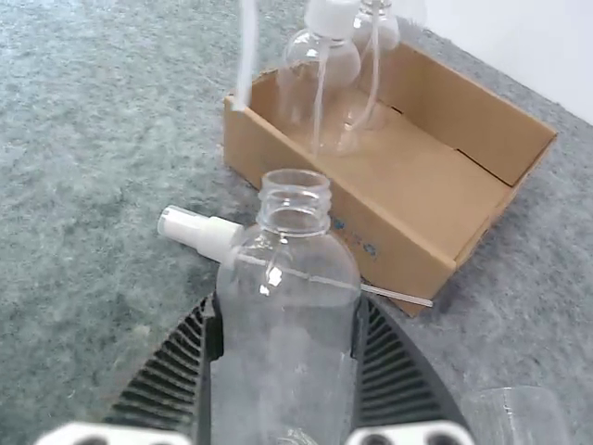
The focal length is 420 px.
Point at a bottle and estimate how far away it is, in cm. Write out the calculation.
Pixel: (289, 280)
Opposite edges: (220, 305), (354, 310)
Span in the image = √((354 − 220)² + (310 − 305)²) = 134 px
Actual span ≈ 3.9 cm
Distance = focal length × actual span / span in the image = 420 × 3.9 / 134 = 12.2 cm
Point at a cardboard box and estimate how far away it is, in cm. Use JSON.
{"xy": [431, 178], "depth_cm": 30.6}
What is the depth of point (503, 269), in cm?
27.2
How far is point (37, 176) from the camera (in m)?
0.244
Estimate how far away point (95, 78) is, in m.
0.303
